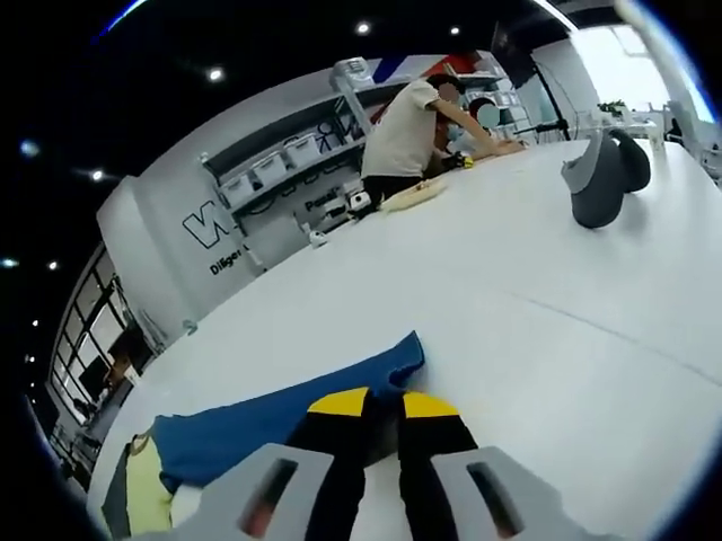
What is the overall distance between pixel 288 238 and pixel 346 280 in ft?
4.655

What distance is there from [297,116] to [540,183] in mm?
2279

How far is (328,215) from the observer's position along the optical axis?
204.3cm

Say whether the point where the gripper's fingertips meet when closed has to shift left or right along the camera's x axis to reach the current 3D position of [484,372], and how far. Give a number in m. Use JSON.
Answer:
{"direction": "right", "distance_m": 0.054}

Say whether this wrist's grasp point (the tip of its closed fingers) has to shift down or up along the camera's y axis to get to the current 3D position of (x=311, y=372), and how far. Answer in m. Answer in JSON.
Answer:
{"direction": "down", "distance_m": 0.028}

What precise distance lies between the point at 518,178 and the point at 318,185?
7.832 feet

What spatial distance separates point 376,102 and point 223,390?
308.3 cm

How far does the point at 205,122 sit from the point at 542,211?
3.186 metres

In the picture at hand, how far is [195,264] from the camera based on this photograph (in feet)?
6.941

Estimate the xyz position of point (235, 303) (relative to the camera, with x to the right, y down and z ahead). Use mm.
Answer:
(-486, 73, 721)

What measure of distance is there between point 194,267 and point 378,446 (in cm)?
287.2

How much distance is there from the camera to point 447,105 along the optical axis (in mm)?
866

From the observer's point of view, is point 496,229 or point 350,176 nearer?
point 496,229

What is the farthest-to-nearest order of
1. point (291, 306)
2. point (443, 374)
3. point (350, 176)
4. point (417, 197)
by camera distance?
point (350, 176), point (417, 197), point (291, 306), point (443, 374)

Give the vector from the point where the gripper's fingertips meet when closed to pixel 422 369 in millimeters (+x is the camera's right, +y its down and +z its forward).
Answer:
(20, 4, 25)

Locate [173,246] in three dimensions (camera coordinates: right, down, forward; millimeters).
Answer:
(-2288, -411, 1944)

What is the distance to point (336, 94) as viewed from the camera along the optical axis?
5.704 feet

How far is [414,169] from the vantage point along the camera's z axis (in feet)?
3.502

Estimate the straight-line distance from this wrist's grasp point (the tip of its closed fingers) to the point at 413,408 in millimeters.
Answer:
41

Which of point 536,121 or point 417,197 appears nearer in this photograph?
point 417,197

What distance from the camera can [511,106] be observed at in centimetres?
272.6

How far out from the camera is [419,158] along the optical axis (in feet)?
3.482

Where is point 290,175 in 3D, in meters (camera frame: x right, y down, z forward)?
(-0.711, -0.896, 1.755)

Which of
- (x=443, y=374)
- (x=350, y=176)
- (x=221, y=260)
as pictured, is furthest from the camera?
(x=350, y=176)

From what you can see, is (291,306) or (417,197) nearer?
(291,306)

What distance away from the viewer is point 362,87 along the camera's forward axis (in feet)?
5.863

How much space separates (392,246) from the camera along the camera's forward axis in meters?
0.419
